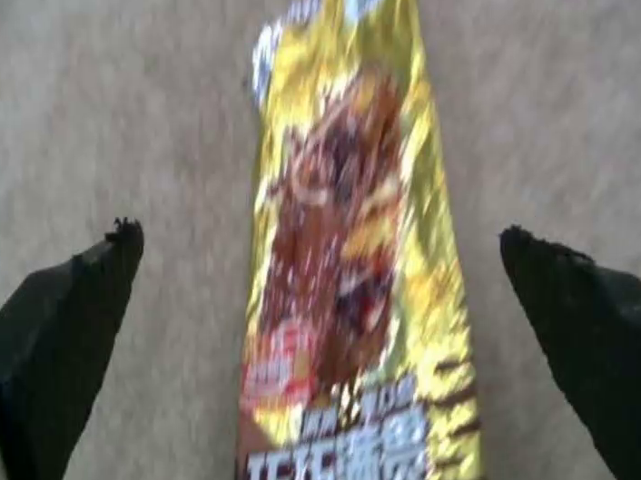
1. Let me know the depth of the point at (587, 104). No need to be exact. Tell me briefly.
Estimated at 16 centimeters.
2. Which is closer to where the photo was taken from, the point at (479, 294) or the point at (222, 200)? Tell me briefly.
The point at (479, 294) is nearer the lens.
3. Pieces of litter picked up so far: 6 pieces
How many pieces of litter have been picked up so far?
So far, 6 pieces of litter have been picked up.
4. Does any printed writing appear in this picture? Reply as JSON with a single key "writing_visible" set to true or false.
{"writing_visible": true}
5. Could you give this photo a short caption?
A shiny gold and brown snack wrapper lies on a greyish-brown surface between two dark gripper fingers.
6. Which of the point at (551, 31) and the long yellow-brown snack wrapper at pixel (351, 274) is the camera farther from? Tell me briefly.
Looks like the point at (551, 31).
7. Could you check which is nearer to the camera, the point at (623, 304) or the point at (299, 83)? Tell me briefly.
The point at (623, 304), it seems.
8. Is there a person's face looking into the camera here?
No, there isn't.
